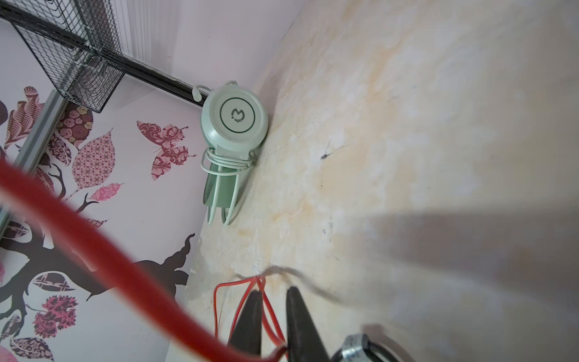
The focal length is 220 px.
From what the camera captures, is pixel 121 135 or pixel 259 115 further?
pixel 121 135

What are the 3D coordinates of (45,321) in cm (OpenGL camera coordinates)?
(-57.4, -30.9, -48.7)

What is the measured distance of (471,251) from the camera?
0.088 metres

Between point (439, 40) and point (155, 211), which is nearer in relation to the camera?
point (439, 40)

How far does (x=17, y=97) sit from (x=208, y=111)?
62.6cm

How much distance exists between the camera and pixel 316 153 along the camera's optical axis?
201mm

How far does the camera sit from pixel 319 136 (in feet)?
0.670

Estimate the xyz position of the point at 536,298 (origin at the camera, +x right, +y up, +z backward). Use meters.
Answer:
(0.071, -0.032, -0.072)

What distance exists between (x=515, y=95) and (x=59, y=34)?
90.2 cm

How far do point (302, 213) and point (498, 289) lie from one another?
127mm

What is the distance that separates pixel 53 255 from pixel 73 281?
7.7 centimetres

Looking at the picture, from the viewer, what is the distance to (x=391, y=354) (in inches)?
3.93

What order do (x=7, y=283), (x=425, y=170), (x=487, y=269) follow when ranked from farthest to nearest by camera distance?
(x=7, y=283) → (x=425, y=170) → (x=487, y=269)

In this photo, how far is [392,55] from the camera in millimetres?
152

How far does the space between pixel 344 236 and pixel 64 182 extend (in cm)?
73.1

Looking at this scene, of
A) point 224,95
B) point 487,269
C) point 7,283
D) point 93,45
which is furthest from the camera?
point 93,45

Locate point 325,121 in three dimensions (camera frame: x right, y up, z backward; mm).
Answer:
(31, 51, -201)

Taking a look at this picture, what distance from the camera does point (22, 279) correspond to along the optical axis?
0.475m

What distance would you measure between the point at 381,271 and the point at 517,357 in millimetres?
48

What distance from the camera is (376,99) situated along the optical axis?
0.153 m

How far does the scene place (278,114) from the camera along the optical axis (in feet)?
1.056

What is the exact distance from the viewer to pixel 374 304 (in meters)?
0.114

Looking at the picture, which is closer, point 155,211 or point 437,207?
point 437,207
